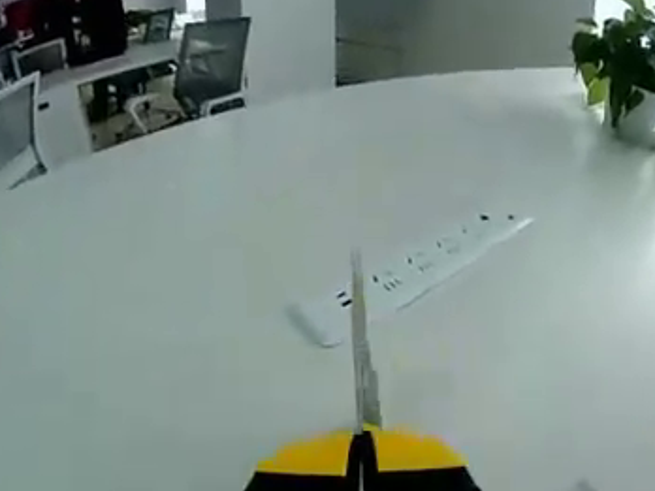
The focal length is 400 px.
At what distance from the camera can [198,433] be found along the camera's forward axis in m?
0.229

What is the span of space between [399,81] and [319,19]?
1.910m

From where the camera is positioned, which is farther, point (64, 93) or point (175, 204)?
point (64, 93)

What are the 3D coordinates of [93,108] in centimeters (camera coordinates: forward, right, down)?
(340.5, -242.2, -141.4)

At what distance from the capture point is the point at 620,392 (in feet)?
0.739

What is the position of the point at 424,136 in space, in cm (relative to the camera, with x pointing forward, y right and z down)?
(62.3, 15.9, -18.0)

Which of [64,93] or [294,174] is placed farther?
[64,93]

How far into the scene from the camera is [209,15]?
8.234 ft

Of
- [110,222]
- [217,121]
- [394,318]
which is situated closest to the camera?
[394,318]

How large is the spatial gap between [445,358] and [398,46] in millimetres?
3151

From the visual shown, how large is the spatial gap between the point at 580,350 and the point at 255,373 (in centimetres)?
25.4

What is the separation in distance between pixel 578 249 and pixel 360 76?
3383 mm

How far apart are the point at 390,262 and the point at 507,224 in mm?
152

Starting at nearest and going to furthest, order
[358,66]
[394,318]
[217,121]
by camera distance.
[394,318] → [217,121] → [358,66]

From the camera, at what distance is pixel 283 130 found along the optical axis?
0.655 meters

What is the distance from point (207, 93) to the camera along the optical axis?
5.714 feet

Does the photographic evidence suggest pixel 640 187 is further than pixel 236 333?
Yes

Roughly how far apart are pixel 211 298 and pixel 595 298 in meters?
0.352

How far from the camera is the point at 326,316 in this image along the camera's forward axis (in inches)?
12.21

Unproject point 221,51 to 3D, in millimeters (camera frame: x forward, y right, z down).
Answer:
(1683, -510, -920)

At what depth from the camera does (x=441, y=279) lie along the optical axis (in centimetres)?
34.1

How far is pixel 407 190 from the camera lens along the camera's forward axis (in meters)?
0.471

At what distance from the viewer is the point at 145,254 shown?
1.259ft
